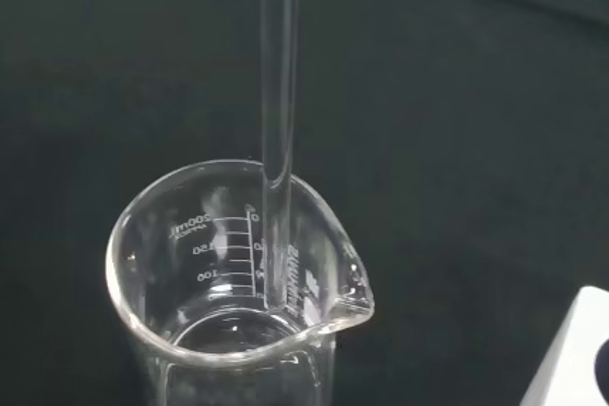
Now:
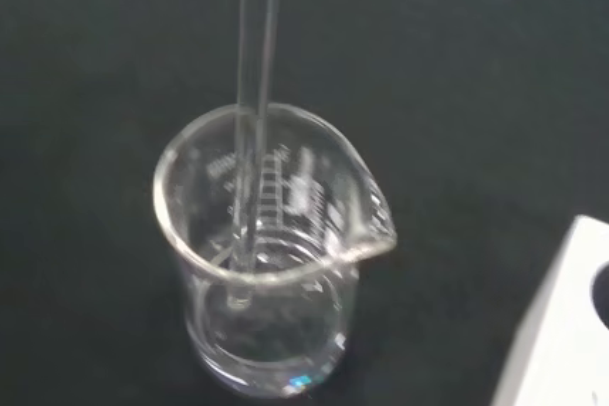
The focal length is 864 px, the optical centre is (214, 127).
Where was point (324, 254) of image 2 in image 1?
[302, 325]
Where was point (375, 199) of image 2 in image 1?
[352, 265]
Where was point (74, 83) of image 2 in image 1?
[39, 140]
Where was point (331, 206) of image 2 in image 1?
[308, 272]
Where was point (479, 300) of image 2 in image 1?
[473, 375]
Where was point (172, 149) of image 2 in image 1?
[129, 214]
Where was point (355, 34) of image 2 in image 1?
[337, 88]
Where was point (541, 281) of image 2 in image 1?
[540, 354]
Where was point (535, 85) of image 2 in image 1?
[528, 140]
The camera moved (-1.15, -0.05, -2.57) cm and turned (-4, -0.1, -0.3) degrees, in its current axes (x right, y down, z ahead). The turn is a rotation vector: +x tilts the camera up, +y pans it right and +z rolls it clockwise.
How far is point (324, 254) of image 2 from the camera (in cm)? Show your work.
In image 1: (302, 325)
Lens distortion: small
With the camera's turn undone = (302, 325) rotated by (4, 0.1, 0.3) degrees = (301, 263)
Shift in x = 301 − 324 = -23 px
Pixels from centre = 301 − 214 = 87 px
Depth = (focal length × move right − pixels from centre × move ahead) ÷ shift = (864 × (-1.15) − 87 × (-2.57)) ÷ (-23) = (-993.6 − (-223.59)) ÷ (-23) = -770.01 ÷ (-23) = 33.5 cm
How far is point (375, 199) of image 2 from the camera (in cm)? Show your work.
In image 1: (352, 265)
Lens distortion: small
With the camera's turn undone = (352, 265) rotated by (4, 0.1, 0.3) degrees = (352, 204)
Shift in x = 352 − 375 = -23 px
Pixels from centre = 352 − 214 = 138 px
Depth = (focal length × move right − pixels from centre × move ahead) ÷ shift = (864 × (-1.15) − 138 × (-2.57)) ÷ (-23) = (-993.6 − (-354.66)) ÷ (-23) = -638.94 ÷ (-23) = 27.8 cm
